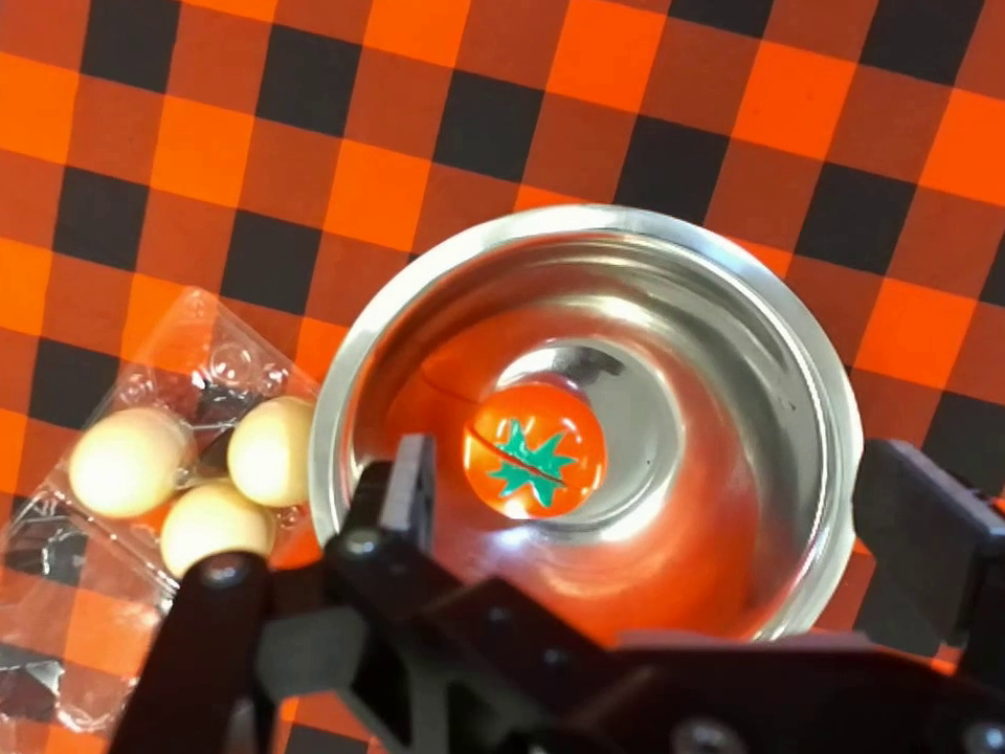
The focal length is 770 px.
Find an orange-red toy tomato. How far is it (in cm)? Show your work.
Position in the image: (535, 457)
Endpoints: (464, 454), (604, 446)
Apparent size = sqrt((604 - 464)**2 + (454 - 446)**2) = 140 px
Physical size ~ 5.6 cm
Depth = focal length * physical size / apparent size = 770 * 5.6 / 140 = 30.8 cm
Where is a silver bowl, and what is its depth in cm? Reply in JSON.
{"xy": [605, 300], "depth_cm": 31.1}
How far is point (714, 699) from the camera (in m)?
0.09
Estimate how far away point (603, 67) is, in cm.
32.2
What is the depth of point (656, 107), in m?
0.32
